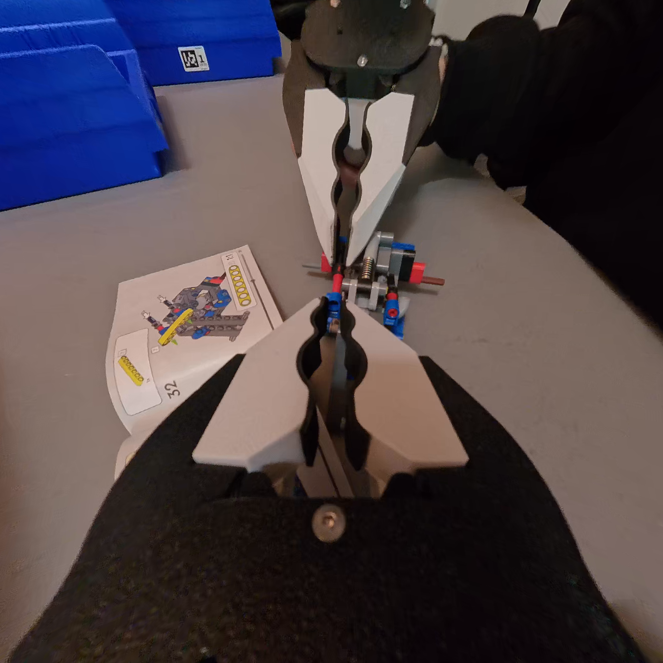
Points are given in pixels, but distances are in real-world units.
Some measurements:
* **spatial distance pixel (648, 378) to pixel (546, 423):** 8.4 cm
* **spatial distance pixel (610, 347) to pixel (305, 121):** 25.1 cm
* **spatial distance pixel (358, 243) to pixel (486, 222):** 17.1 cm
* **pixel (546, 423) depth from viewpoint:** 16.6 cm
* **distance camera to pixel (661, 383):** 18.0 cm
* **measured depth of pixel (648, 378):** 18.2 cm
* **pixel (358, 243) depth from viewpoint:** 16.4 cm
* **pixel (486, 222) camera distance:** 26.3 cm
